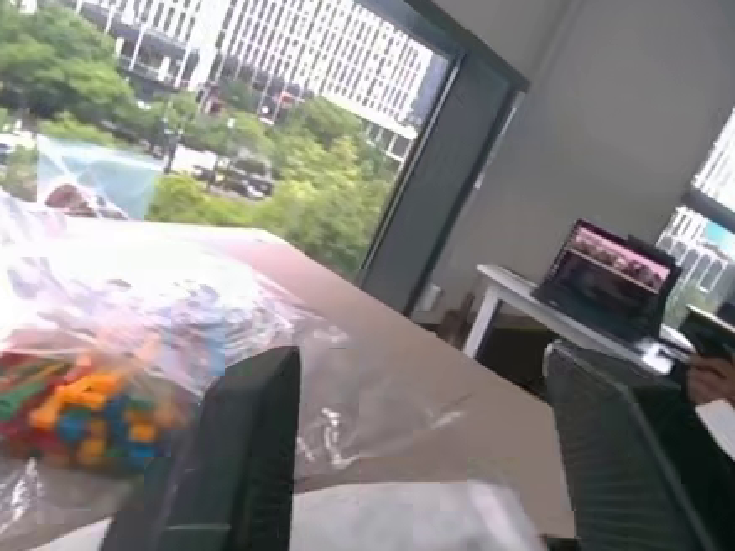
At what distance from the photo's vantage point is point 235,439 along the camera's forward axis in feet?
0.226

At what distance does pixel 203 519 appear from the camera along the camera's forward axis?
0.060 meters

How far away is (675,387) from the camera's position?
0.080 m

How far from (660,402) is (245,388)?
1.87 inches

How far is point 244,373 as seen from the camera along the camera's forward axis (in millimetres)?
84

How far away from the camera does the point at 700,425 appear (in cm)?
7.3

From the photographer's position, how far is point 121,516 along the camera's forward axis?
0.065m

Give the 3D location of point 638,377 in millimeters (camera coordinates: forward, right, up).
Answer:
(83, 34, -13)

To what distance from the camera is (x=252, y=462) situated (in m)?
0.067

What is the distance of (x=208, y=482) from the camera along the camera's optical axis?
0.063m

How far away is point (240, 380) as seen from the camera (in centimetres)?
8.2

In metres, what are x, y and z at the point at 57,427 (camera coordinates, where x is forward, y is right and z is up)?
(0.254, -0.122, -0.060)

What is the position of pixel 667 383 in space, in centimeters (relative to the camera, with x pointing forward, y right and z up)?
(8.2, 3.7, -1.4)
